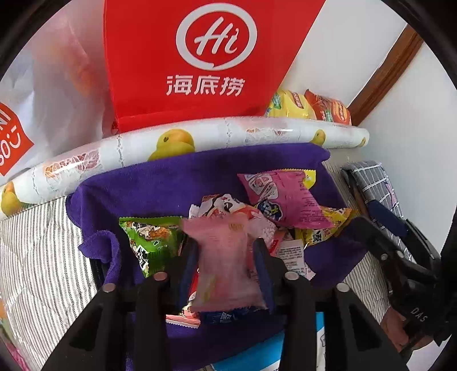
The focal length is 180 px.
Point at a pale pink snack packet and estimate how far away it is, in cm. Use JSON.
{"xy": [280, 193], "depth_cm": 16.8}
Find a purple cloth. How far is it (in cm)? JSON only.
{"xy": [160, 187], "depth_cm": 18.7}
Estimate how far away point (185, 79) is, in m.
0.160
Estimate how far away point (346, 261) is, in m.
0.194
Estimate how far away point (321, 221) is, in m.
0.171
